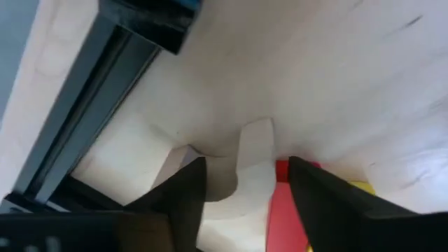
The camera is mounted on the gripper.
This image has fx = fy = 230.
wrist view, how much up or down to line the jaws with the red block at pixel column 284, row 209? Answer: 0.029 m down
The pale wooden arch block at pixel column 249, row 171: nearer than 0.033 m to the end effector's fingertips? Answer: yep
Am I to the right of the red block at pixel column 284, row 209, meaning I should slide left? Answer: nope
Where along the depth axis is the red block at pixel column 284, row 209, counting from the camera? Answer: 0.124 m
